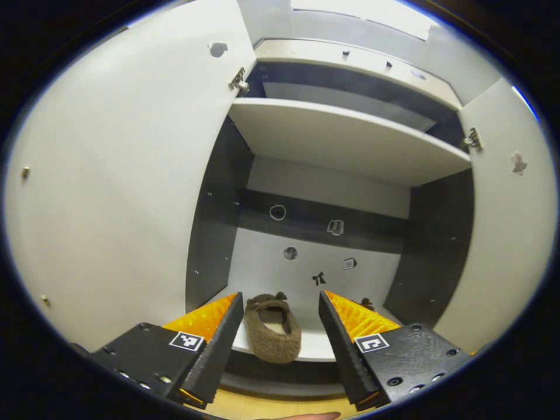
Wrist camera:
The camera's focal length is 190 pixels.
Q1. i need the depth for the spot at pixel (x=372, y=135)
I need it in m. A rough figure will do. Answer in JSON.
A1. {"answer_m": 0.27}

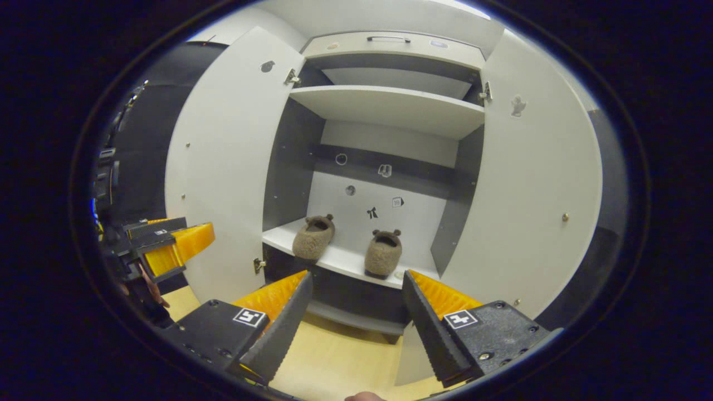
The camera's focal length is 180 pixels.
Q2. i need the depth for the spot at pixel (x=244, y=91)
I need it in m. A rough figure will do. Answer in JSON.
A2. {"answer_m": 0.23}

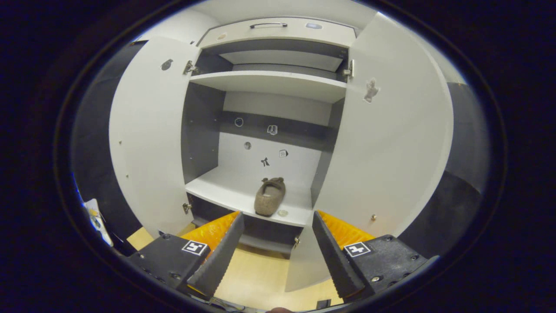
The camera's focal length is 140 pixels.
Q3. i need the depth for the spot at pixel (x=171, y=115)
I need it in m. A rough figure will do. Answer in JSON.
A3. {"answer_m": 0.31}

